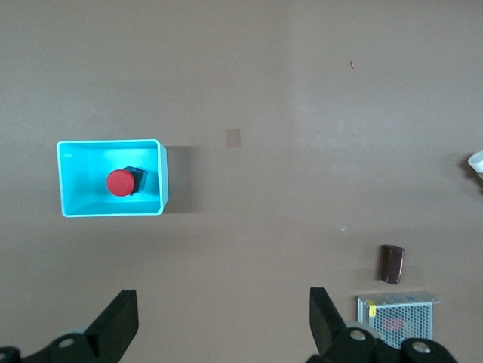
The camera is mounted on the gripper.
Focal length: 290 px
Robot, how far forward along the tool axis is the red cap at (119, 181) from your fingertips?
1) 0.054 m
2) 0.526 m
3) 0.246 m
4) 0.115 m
3)

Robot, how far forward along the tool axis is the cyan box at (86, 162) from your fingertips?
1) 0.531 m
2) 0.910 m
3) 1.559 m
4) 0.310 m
4)

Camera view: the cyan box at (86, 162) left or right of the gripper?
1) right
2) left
2)

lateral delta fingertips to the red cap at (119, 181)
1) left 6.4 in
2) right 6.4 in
1)

